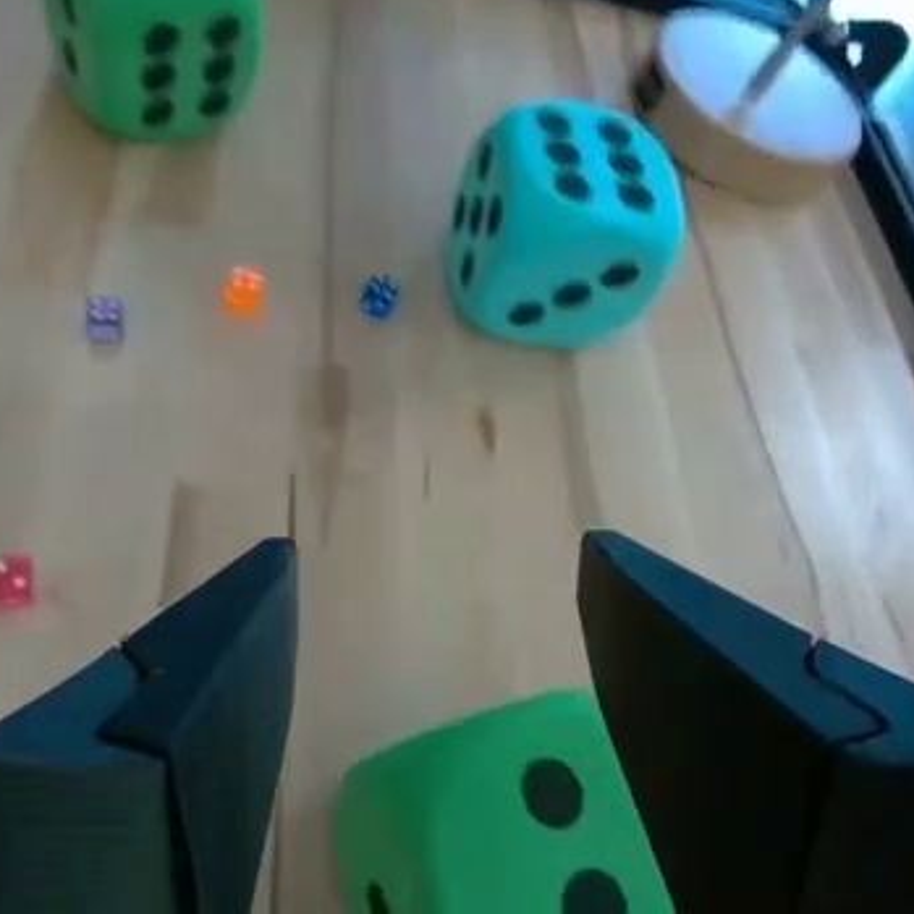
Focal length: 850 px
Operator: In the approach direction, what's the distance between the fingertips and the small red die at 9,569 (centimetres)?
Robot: About 14.7 cm along the axis.
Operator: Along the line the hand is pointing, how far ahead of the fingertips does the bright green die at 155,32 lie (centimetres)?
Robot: Around 29.8 cm forward.
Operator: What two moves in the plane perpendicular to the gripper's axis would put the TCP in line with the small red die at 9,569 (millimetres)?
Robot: In the gripper's frame, pointing the fingers straight at the small red die at 9,569 calls for a shift of 130 mm to the left and 80 mm down.
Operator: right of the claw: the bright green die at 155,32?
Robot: Nope
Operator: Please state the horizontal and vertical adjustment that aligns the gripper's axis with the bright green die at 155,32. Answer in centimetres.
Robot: Move the gripper 10.4 cm to the left and 9.1 cm up.
